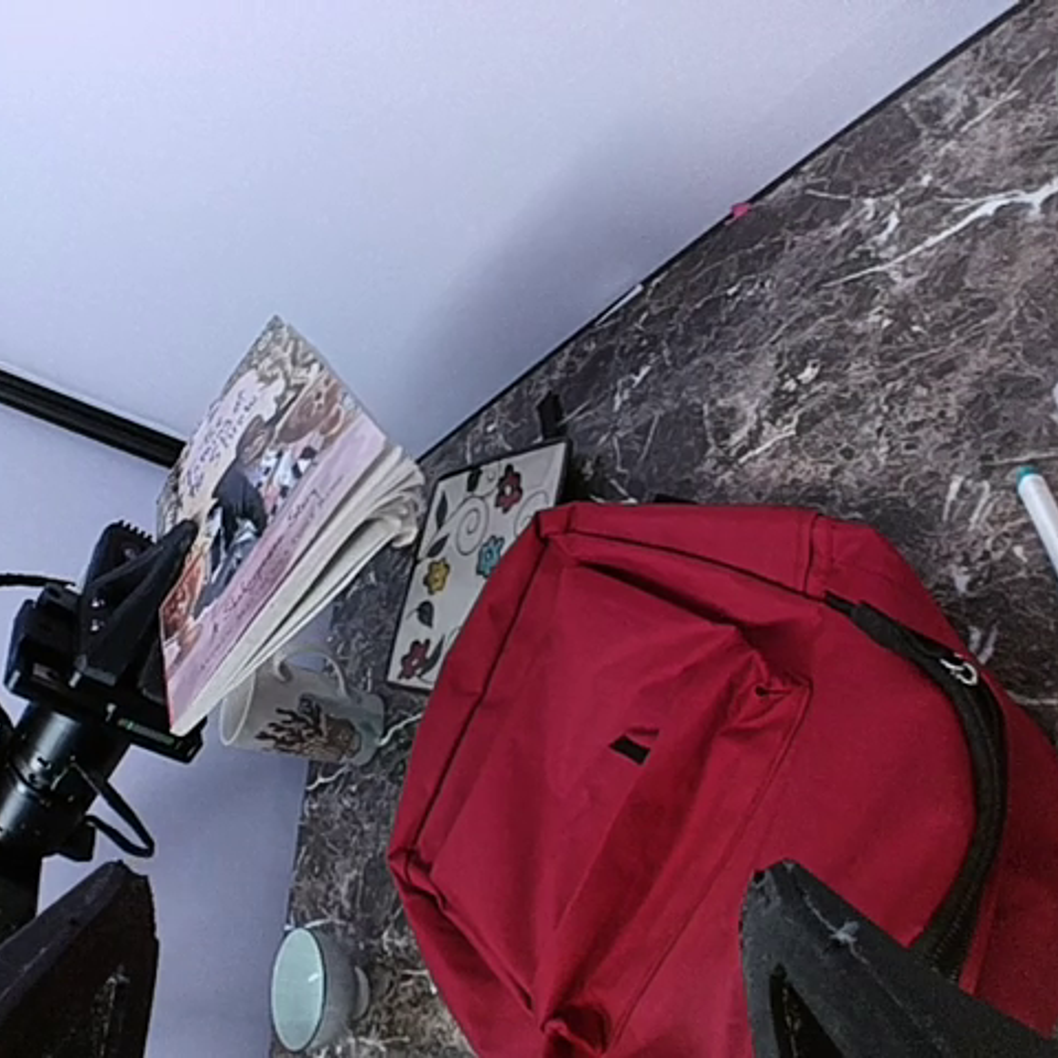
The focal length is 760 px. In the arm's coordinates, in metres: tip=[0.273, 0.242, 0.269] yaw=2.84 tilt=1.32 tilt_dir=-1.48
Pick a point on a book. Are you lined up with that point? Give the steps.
Book: pixel (292, 483)
Spot straight below the gripper: (912, 914)
Offset right in the picture: about -0.110 m
Offset up in the picture: about 0.163 m
Picture right, in the arm's axes = (cos(yaw), sin(yaw)) = (cos(2.84), sin(2.84)) = (-0.955, 0.297)
Picture up, in the arm's axes = (-sin(yaw), cos(yaw)) = (-0.297, -0.955)
Move = offset right * picture right + offset up * picture up = -0.110 * (-0.955, 0.297) + 0.163 * (-0.297, -0.955) = (0.057, -0.188) m
New position = tip + move = (0.273, 0.242) + (0.057, -0.188) = (0.330, 0.054) m
Length of the move = sqrt(0.057^2 + (-0.188)^2) = 0.196 m
Lined up (within 0.02 m)? 0.196 >= 0.02, so no
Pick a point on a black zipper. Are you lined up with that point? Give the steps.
Black zipper: pixel (942, 946)
Spot straight below the gripper: (912, 914)
Offset right in the picture: about 0.007 m
Offset up in the picture: about -0.012 m
Picture right, in the arm's axes = (cos(yaw), sin(yaw)) = (cos(2.84), sin(2.84)) = (-0.955, 0.297)
Picture up, in the arm's axes = (-sin(yaw), cos(yaw)) = (-0.297, -0.955)
Move = offset right * picture right + offset up * picture up = 0.007 * (-0.955, 0.297) + (-0.012) * (-0.297, -0.955) = (-0.003, 0.014) m
New position = tip + move = (0.273, 0.242) + (-0.003, 0.014) = (0.270, 0.256) m
Length of the move = sqrt((-0.003)^2 + 0.014^2) = 0.014 m
Lined up (within 0.02 m)? 0.014 < 0.02, so yes
